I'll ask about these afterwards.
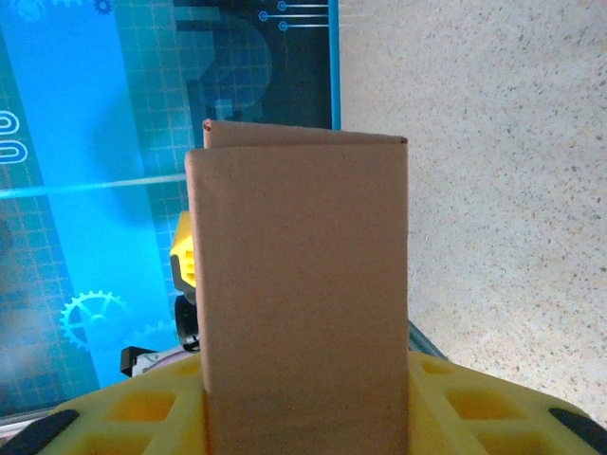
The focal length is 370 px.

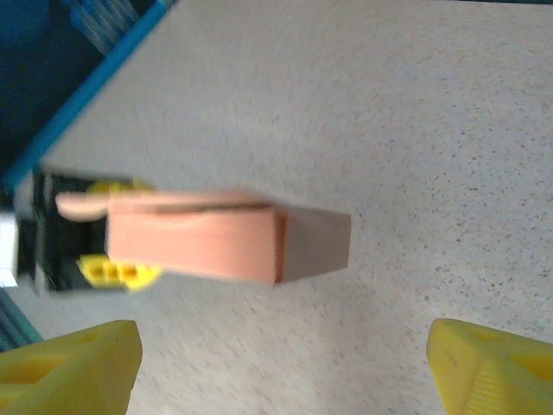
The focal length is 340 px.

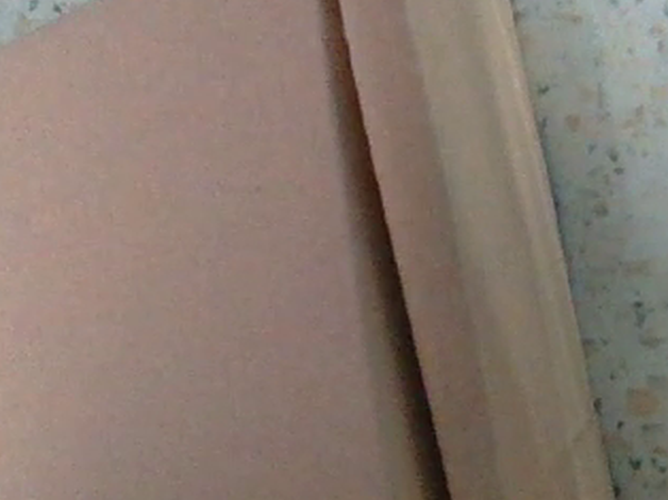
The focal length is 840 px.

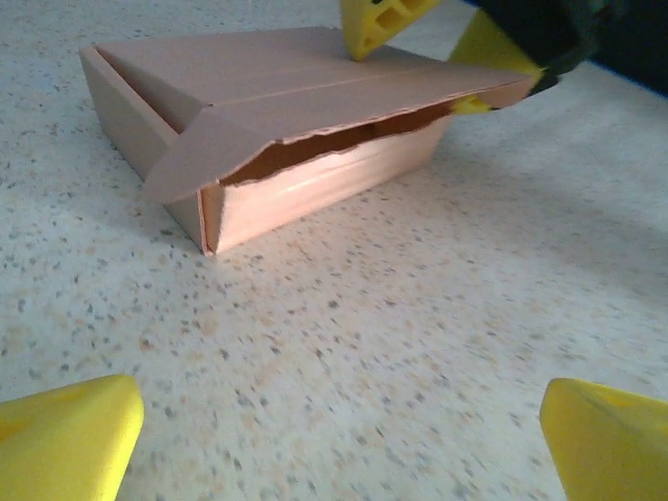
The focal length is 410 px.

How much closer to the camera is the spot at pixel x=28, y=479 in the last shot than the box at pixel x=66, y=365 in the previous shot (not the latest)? 2.5 centimeters
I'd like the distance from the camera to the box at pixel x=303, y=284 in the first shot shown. about 7.1 centimeters
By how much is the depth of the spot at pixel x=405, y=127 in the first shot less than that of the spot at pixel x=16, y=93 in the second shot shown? 16.2 centimeters
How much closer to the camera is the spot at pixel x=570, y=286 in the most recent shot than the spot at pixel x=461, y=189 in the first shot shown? 20.1 centimeters
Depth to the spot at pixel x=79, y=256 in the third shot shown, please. about 8.6 centimeters
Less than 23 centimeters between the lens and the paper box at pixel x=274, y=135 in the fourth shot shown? yes
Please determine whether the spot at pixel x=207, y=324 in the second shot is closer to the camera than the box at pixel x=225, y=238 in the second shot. no
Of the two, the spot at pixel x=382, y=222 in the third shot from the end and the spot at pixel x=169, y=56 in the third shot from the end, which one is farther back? the spot at pixel x=169, y=56 in the third shot from the end
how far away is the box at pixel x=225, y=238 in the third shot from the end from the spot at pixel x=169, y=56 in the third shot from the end about 61.0 centimeters
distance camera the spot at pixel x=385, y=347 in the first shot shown about 7.6 centimeters
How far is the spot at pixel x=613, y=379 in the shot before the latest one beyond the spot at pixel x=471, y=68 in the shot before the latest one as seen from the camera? about 2.7 centimeters
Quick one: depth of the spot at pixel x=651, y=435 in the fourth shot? about 6.5 centimeters
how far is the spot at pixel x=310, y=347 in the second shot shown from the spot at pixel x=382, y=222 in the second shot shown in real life about 15.4 centimeters
